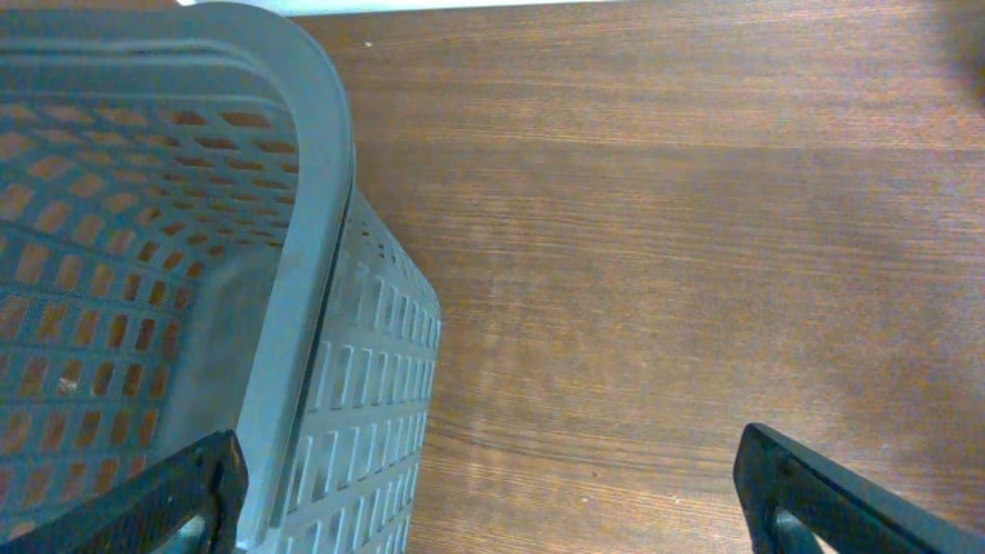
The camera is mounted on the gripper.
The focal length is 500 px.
Distance the end effector must still advance to draw level with the grey perforated plastic basket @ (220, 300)? Measure in millimeters. Roughly is fine. Reply in plain English. Answer: Still 326 mm.
How far must I translate sideways so my jaws align with the grey perforated plastic basket? Measure in millimeters. Roughly is fine. Reply in plain English. Answer: Should be 250 mm left.
